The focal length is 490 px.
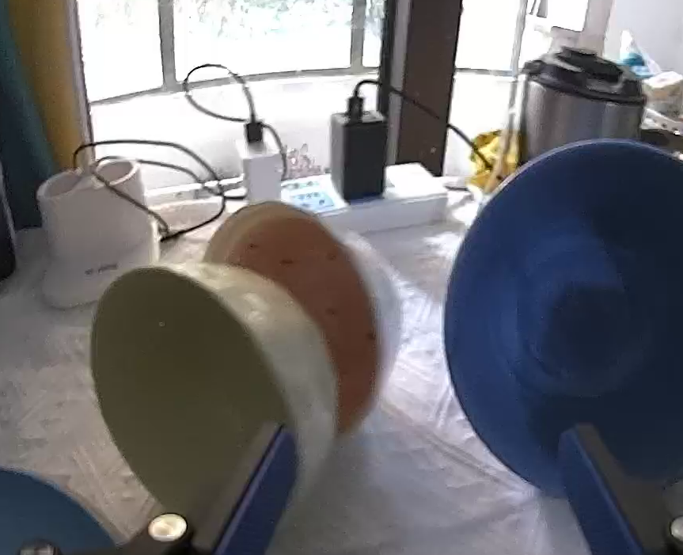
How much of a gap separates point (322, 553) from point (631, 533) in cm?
15.4

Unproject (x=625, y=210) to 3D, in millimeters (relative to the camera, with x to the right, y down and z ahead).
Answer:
(126, -33, 191)

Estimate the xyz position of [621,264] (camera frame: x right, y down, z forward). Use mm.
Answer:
(134, -8, 207)

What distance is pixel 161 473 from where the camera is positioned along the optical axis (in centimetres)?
20.0

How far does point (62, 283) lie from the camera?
32.9 centimetres

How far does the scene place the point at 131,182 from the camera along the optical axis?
343 millimetres

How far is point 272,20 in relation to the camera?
131.2 centimetres

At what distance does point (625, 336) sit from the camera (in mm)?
211

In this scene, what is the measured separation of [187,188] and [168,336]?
0.894 feet

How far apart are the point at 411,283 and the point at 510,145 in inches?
4.69

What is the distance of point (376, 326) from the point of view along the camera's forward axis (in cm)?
18.8

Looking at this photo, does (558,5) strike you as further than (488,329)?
Yes

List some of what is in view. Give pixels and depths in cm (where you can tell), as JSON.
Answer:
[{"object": "white holder", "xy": [95, 244], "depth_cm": 34.0}, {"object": "pink speckled bowl", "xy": [309, 267], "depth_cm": 20.6}, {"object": "cream bowl", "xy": [198, 347]}]

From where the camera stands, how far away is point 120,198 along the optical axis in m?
0.34

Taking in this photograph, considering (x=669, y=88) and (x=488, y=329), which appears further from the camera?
(x=669, y=88)

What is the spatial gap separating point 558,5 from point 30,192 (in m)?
2.06

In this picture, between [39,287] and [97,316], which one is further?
[39,287]

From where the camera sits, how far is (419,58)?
1.573ft
